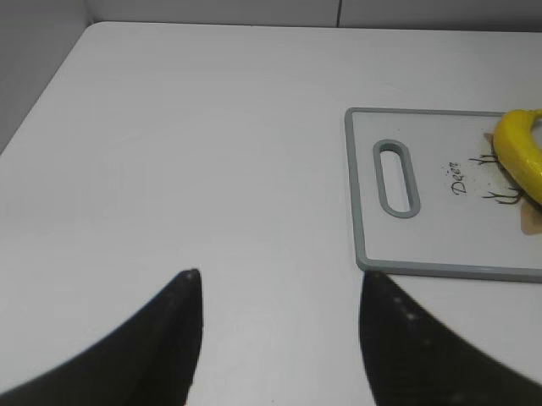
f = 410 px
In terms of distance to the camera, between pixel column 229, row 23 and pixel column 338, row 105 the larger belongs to pixel column 229, row 23.
